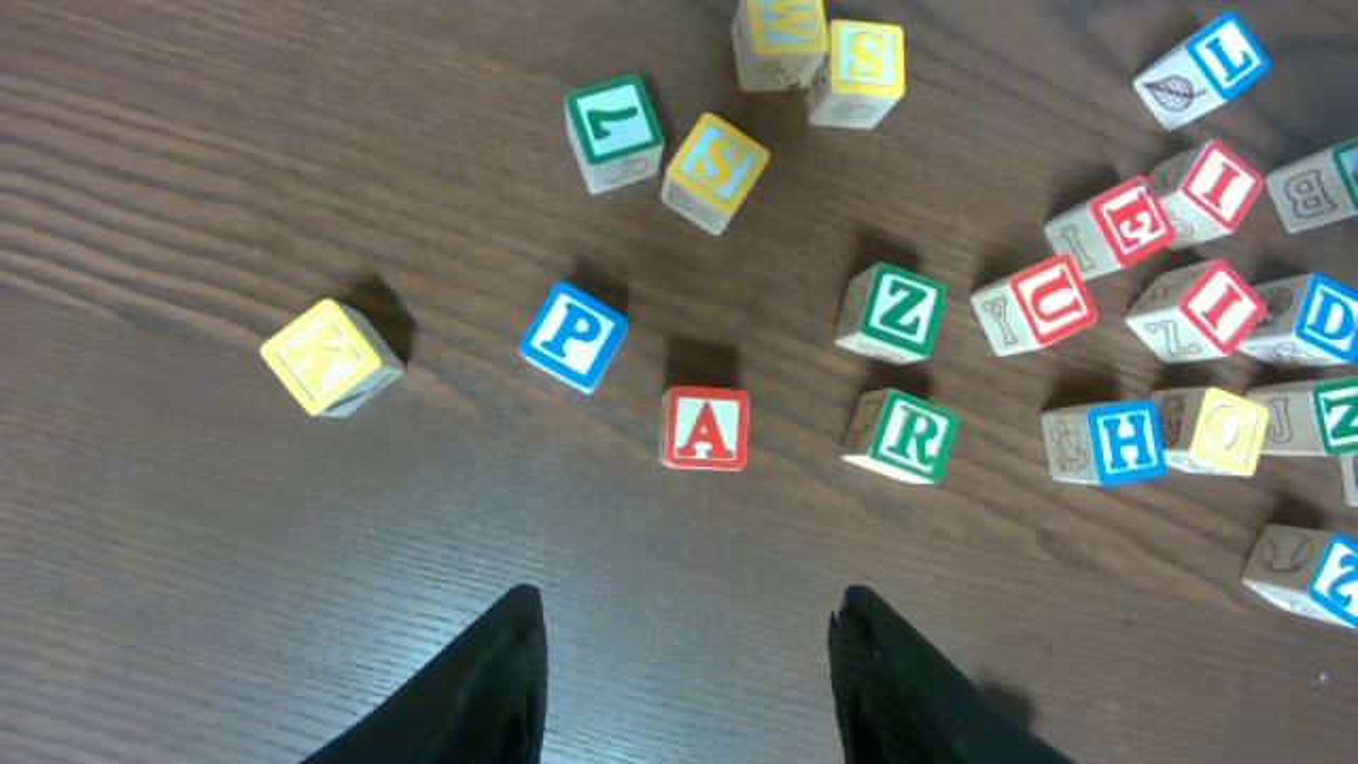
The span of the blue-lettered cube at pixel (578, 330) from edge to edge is 0.031 m.
